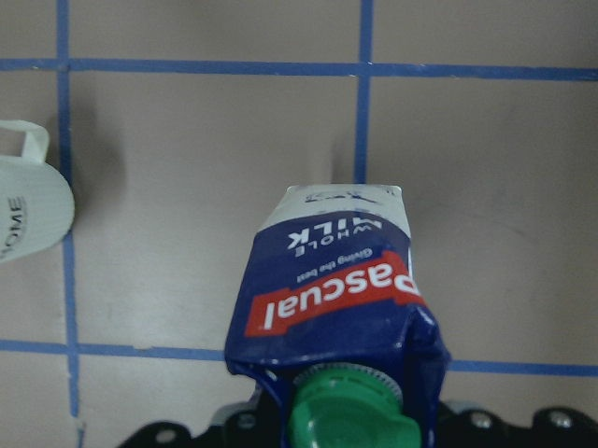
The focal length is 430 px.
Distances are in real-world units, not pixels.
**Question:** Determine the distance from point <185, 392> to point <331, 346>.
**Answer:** 31 cm

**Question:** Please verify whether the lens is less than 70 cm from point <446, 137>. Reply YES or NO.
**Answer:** YES

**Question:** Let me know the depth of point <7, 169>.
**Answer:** 30 cm

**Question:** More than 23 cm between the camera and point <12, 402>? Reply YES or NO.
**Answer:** YES

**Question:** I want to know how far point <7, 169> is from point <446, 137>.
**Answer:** 32 cm

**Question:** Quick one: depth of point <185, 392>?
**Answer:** 38 cm

